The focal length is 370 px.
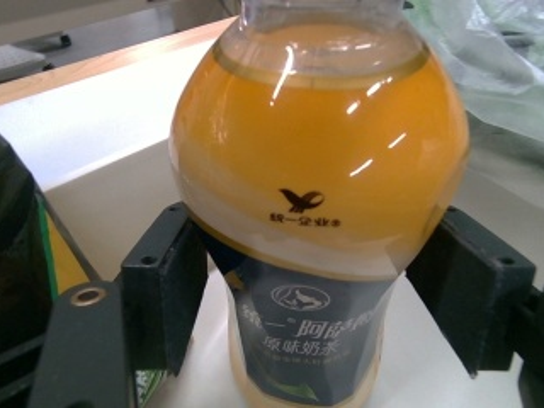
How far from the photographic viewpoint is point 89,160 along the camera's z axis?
26.2 cm

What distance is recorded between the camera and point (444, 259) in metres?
0.084

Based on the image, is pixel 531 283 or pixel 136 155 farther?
pixel 136 155

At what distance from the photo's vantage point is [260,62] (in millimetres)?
62

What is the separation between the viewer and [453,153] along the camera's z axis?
6.6 cm

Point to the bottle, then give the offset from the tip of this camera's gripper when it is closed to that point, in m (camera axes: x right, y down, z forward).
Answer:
[317, 170], offset (-0.001, -0.013, -0.054)

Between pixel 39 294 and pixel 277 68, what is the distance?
0.261 feet

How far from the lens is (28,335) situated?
7.8 centimetres

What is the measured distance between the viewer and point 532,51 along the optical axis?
10.4 cm

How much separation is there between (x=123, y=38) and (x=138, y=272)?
6.985ft

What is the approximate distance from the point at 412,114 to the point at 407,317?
13.6 centimetres

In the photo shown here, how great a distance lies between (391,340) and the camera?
0.540ft

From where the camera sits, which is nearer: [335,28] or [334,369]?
[335,28]

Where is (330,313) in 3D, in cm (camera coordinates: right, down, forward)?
(1.2, 2.2, 7.6)

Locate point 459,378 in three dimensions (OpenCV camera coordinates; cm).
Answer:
(7.8, 7.2, 15.2)

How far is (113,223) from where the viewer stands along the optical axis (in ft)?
0.470

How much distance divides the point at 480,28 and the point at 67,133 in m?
0.284

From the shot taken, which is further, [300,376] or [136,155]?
[136,155]
